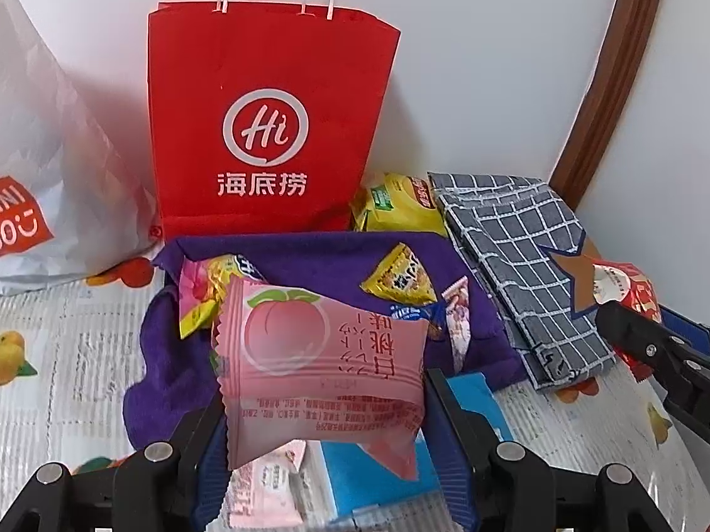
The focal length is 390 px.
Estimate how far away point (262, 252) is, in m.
0.422
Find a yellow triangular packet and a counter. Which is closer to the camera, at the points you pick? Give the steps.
Yellow triangular packet: pixel (400, 279), depth ≈ 40.5 cm
Counter: pixel (26, 458), depth ≈ 22.2 cm
Depths: 22.2 < 40.5
Answer: counter
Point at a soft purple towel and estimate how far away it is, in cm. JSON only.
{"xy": [334, 260], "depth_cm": 44.8}
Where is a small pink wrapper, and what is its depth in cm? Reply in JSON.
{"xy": [265, 490], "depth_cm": 24.9}
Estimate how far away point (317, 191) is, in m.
0.419
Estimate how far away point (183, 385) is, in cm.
28.3
